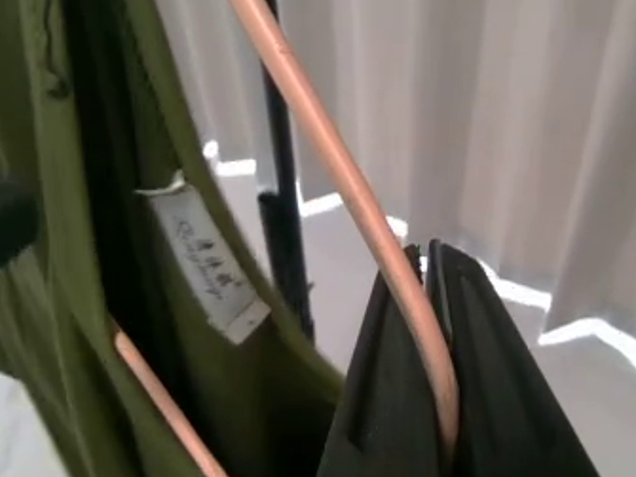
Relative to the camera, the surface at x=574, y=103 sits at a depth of 1.17 m.
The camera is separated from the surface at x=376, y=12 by 1.35 m.
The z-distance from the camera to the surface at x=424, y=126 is 1.40 m.
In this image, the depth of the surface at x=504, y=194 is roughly 1.43 m.
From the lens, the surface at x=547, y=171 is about 1.30 m away.
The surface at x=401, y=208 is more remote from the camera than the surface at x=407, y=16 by 0.37 m.
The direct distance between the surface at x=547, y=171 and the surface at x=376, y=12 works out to 0.51 m.
